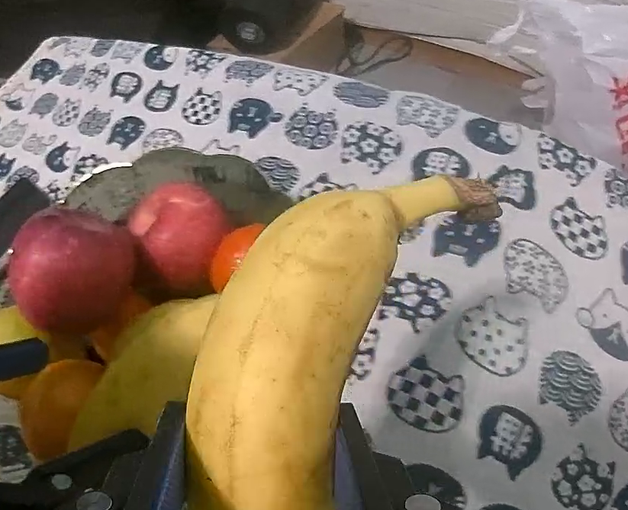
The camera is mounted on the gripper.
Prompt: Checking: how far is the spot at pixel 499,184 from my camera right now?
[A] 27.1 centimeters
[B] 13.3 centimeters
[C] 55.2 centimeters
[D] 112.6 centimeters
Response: [A] 27.1 centimeters

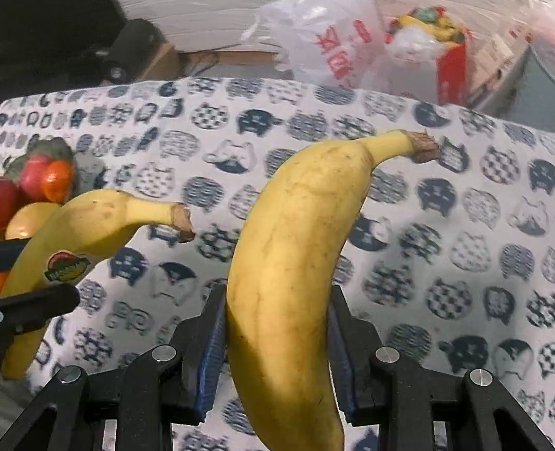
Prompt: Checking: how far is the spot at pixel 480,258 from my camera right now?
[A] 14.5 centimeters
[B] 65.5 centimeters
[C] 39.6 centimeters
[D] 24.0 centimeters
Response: [D] 24.0 centimeters

